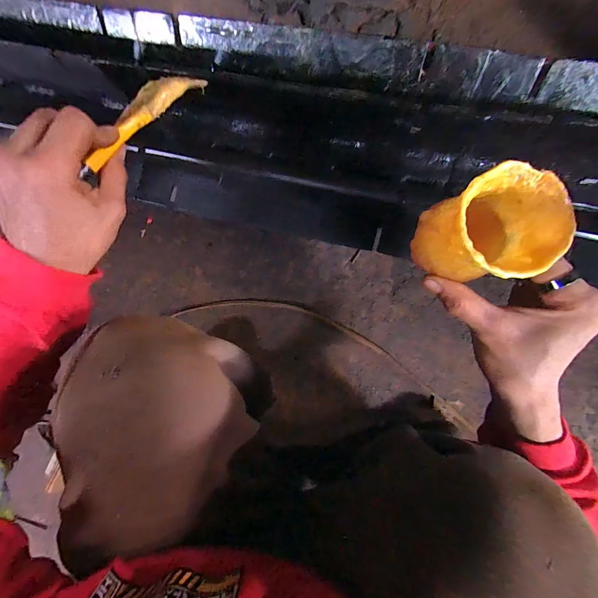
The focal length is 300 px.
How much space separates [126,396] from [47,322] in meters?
0.10

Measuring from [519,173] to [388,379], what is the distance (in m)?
0.47

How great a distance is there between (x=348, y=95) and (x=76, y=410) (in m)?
0.32

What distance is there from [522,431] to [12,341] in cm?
38.5

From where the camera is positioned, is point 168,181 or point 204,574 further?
point 168,181

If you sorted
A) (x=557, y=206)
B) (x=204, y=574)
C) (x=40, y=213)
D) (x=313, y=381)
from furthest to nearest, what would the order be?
(x=313, y=381)
(x=204, y=574)
(x=40, y=213)
(x=557, y=206)

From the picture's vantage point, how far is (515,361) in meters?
0.20

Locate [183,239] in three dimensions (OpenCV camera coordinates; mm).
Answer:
(-240, -123, 633)

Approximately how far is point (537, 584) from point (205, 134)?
1.502ft

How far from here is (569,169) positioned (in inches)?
12.34

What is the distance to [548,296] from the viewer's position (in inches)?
7.76

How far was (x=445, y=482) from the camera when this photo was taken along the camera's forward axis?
0.658 ft

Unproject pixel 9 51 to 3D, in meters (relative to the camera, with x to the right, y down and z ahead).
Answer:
(-0.307, -0.262, 0.321)

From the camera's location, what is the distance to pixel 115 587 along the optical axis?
21.7cm

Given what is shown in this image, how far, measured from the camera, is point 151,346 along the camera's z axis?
8.24 inches

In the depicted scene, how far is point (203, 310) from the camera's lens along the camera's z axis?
0.63 metres

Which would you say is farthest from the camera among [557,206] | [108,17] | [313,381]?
[313,381]

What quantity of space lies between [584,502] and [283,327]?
458 millimetres

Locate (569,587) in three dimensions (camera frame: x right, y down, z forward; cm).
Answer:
(13.5, 14.4, 15.1)

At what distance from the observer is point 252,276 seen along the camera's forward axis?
0.61 metres

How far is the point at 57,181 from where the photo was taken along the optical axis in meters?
0.19

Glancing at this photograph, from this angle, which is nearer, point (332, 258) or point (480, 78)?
point (480, 78)
